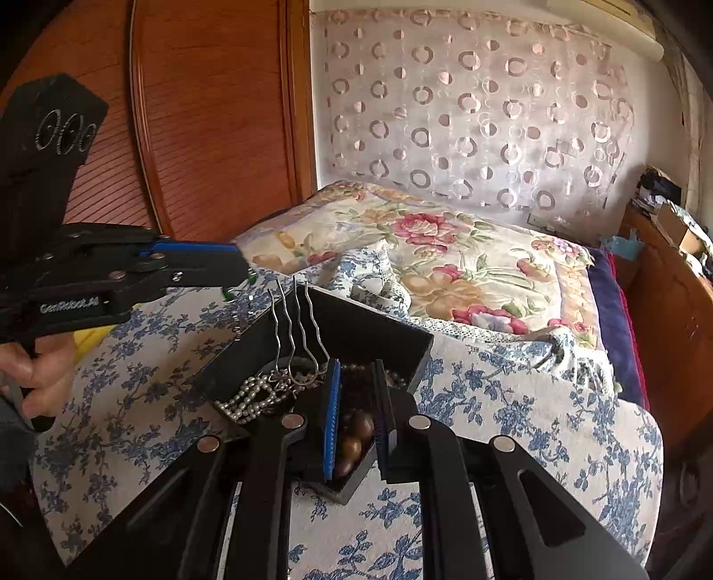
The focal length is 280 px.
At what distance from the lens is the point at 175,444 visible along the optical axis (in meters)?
0.175

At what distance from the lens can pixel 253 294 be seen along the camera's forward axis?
324 millimetres

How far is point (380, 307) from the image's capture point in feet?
2.035

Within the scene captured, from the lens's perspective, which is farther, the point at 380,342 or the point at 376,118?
the point at 376,118

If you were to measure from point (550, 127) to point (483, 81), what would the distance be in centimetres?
52.0

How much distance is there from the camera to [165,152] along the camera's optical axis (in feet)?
2.048

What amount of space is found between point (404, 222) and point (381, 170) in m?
1.082

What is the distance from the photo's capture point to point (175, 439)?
0.588ft

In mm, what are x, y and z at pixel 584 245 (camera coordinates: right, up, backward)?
(1603, 385, -1385)

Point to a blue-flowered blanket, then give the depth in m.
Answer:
(512, 402), 0.199 m

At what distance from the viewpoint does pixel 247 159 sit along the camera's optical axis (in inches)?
37.69

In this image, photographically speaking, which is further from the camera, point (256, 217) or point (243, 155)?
point (256, 217)

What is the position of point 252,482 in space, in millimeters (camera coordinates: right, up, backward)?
(-25, -44, -53)

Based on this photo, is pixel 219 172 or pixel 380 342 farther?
pixel 219 172

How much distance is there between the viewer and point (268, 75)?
83.0 centimetres

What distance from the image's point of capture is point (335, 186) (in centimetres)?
132.3

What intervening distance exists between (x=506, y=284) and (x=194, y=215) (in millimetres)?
1085

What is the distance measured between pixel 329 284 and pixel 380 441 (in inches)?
24.53
